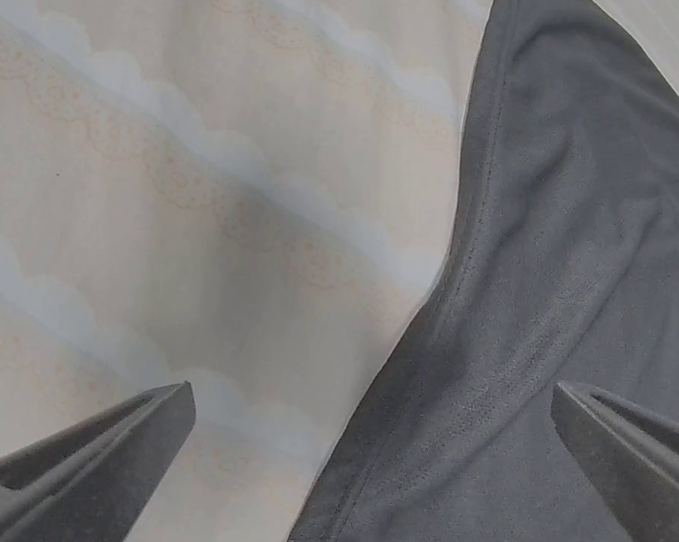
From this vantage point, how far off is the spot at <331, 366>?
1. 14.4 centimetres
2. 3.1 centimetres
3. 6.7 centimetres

1. 14.4 centimetres

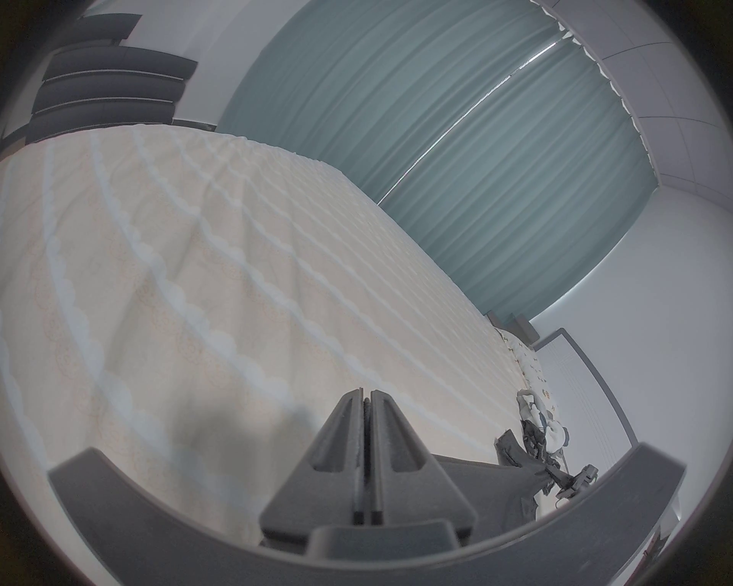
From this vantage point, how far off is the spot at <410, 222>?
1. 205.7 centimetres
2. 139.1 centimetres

2. 139.1 centimetres

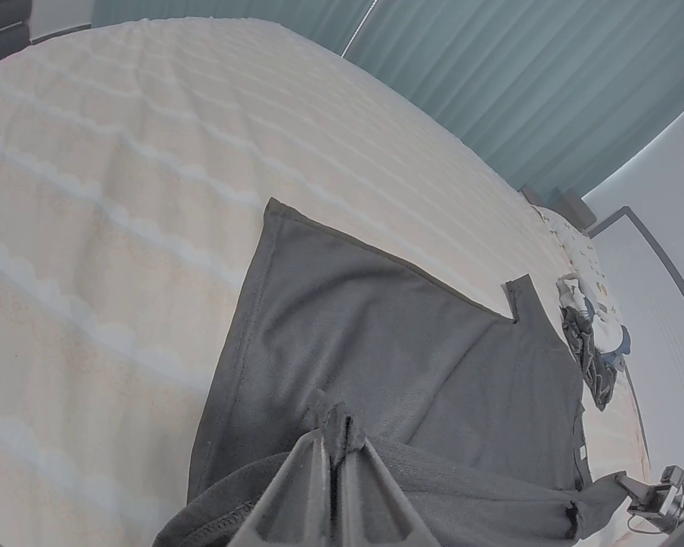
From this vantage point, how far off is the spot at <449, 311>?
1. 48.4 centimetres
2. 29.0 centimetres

2. 29.0 centimetres

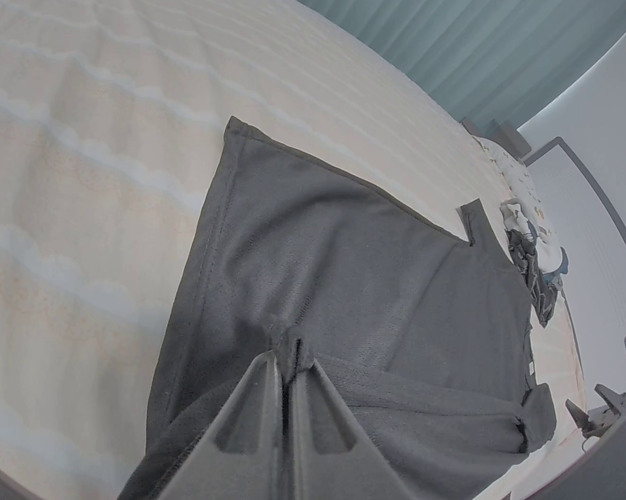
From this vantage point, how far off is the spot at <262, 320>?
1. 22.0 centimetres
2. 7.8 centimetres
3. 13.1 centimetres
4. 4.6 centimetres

3. 13.1 centimetres

